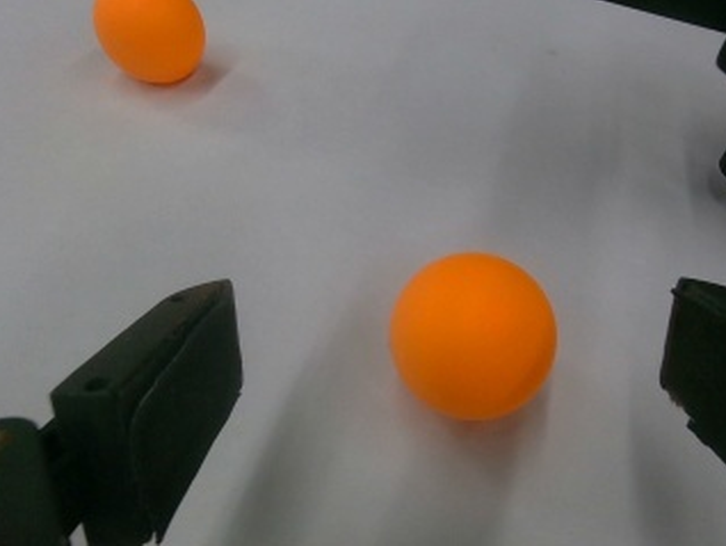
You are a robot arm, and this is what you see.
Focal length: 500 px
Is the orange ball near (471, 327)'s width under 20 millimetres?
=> Nope
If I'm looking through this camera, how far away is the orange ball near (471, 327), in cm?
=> 10.5 centimetres
